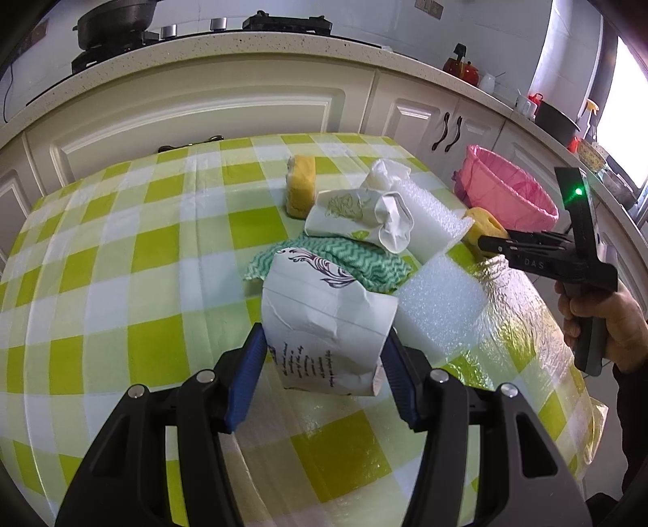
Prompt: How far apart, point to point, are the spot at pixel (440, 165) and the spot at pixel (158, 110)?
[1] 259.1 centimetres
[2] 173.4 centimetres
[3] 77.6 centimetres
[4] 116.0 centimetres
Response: 3

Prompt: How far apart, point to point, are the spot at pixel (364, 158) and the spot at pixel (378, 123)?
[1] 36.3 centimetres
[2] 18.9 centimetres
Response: 2

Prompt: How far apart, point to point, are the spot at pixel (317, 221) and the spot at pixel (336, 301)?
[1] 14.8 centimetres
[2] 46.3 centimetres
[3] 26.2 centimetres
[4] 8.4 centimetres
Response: 1

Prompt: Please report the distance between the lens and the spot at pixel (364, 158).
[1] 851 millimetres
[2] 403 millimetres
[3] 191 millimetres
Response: 2

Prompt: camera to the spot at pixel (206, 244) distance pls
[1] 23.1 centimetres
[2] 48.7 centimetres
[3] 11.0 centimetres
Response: 1

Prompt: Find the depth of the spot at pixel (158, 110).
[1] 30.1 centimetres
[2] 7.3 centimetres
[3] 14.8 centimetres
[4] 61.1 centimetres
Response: 1

